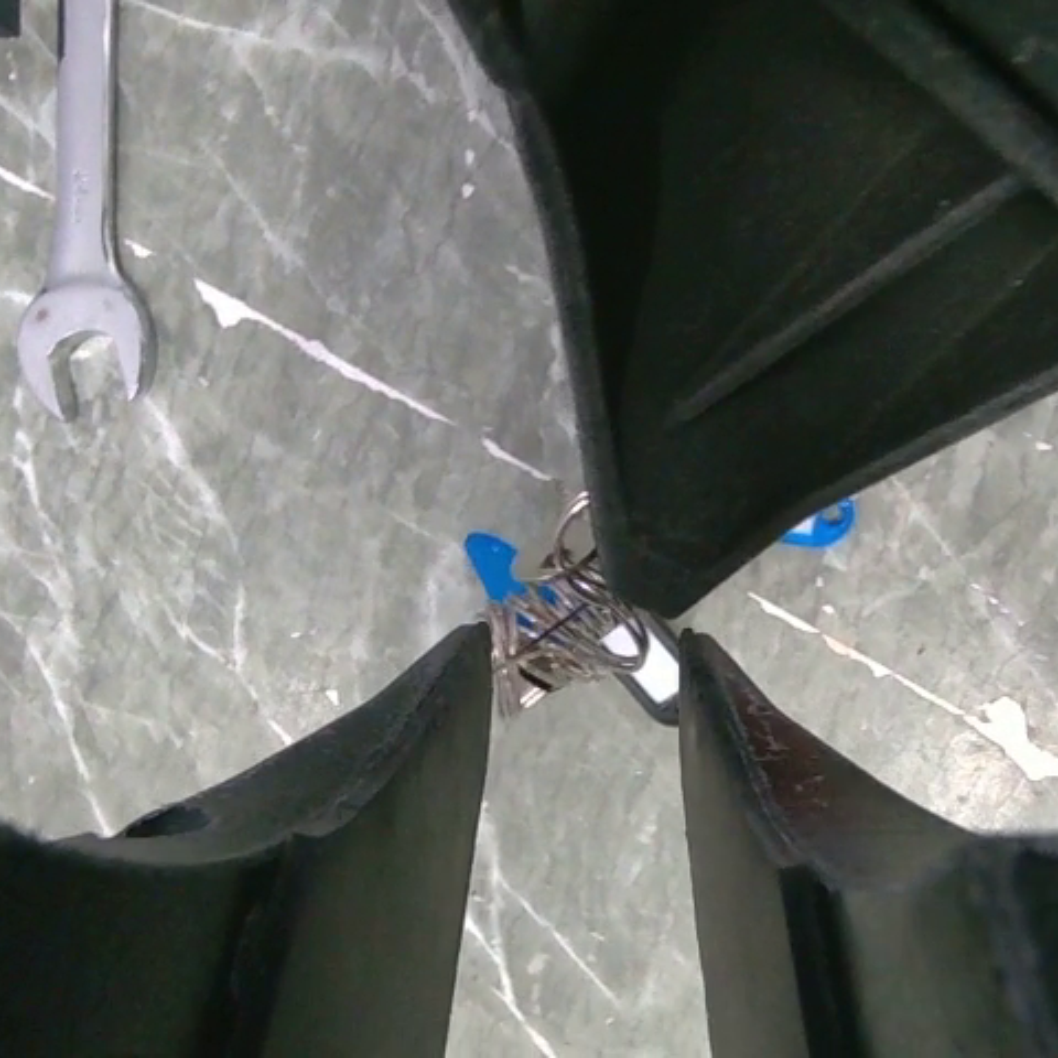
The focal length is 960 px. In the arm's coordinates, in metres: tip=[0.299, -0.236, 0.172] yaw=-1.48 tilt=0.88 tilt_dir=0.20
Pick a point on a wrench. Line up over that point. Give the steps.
Wrench: at (84, 307)
Spot straight below the gripper: (669, 585)
Error right in the picture ≈ -0.198 m
Error up in the picture ≈ 0.091 m
Picture right, in the arm's axes = (cos(yaw), sin(yaw)) = (cos(-1.48), sin(-1.48)) = (0.091, -0.996)
Picture up, in the arm's axes = (-sin(yaw), cos(yaw)) = (0.996, 0.091)
Move = error right · picture right + error up · picture up = -0.198 · (0.091, -0.996) + 0.091 · (0.996, 0.091) = (0.073, 0.205) m
Target = tip + move = (0.299, -0.236) + (0.073, 0.205) = (0.372, -0.031) m
Distance to move = √(0.073² + 0.205²) = 0.218 m
Already lined up (within 0.02 m)? 0.218 ≥ 0.02, so no
